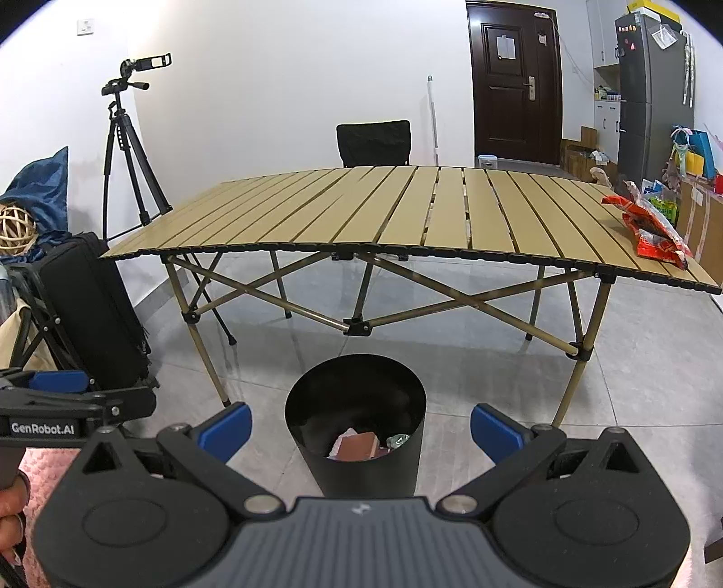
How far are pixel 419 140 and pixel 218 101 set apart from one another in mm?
1458

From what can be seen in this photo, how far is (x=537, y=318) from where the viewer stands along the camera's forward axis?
104.3 cm

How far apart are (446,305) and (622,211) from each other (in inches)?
17.54

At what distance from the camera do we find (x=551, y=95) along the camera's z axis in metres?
2.84

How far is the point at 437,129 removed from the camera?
1707 mm

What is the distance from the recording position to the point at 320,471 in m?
0.47

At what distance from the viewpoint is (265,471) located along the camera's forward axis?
698 millimetres

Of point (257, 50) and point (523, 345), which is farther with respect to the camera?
point (257, 50)

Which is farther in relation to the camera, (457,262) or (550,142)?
(550,142)

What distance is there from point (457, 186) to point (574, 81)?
159.98 inches

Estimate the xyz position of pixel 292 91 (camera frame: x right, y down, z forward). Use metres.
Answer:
(-0.455, -1.513, 1.732)

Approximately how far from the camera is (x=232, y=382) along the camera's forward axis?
0.94m

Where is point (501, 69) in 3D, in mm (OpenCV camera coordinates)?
(1640, -3052, 2859)

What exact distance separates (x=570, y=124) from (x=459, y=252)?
4.29m

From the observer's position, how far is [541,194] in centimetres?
58.0

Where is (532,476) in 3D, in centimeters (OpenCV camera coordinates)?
(3.9, 3.4, 6.5)

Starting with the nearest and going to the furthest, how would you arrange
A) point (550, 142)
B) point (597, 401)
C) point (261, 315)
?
point (597, 401) < point (261, 315) < point (550, 142)

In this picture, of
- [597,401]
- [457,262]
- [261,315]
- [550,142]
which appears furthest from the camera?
[550,142]

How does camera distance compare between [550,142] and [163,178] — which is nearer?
[163,178]

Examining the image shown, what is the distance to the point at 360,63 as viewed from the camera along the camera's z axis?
1549mm

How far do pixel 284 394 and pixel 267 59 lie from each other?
6.882 feet

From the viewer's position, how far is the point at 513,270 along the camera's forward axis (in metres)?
1.30

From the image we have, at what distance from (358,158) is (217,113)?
1.33 meters
